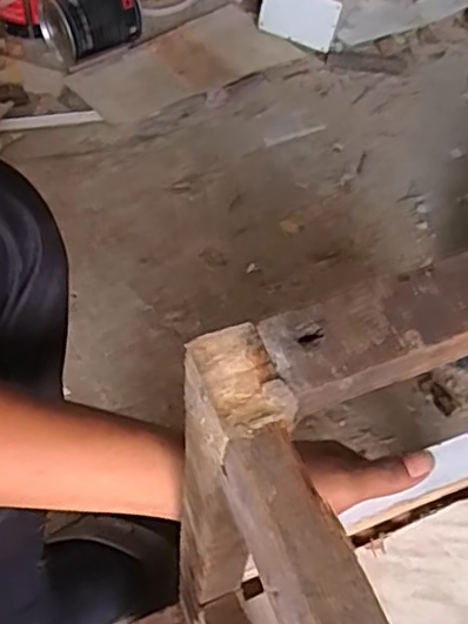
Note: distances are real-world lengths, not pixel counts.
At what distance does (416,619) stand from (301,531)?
268 mm

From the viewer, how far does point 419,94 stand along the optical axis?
1.122 meters

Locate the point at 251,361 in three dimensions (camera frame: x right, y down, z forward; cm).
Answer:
(0.5, 1.4, 21.3)

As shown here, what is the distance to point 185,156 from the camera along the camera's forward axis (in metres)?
1.000

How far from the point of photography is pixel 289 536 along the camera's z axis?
0.186m

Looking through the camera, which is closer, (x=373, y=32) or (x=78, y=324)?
(x=78, y=324)

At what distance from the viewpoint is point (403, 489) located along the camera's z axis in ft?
1.350

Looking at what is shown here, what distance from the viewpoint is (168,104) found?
104.1 cm

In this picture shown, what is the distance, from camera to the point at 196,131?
1.034 metres

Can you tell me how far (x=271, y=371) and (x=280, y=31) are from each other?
1034 millimetres

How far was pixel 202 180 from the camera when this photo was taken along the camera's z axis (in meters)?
0.979

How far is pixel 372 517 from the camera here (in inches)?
16.32

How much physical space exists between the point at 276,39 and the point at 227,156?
0.275m

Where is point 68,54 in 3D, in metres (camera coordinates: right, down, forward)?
(-0.256, -0.399, 1.060)

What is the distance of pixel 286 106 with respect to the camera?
1.069 metres

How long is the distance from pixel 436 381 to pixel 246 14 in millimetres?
699

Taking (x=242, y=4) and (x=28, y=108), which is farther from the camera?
(x=242, y=4)

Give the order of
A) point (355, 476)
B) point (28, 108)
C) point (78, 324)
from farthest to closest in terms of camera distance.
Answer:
point (28, 108) → point (78, 324) → point (355, 476)

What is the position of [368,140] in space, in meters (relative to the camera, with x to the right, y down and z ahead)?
(0.194, -0.252, 1.048)

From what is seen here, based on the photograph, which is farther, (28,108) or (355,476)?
(28,108)

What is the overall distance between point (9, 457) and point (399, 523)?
241 mm

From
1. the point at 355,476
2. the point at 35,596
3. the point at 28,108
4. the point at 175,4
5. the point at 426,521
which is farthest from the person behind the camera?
the point at 175,4

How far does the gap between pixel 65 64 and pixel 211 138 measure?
26.3cm
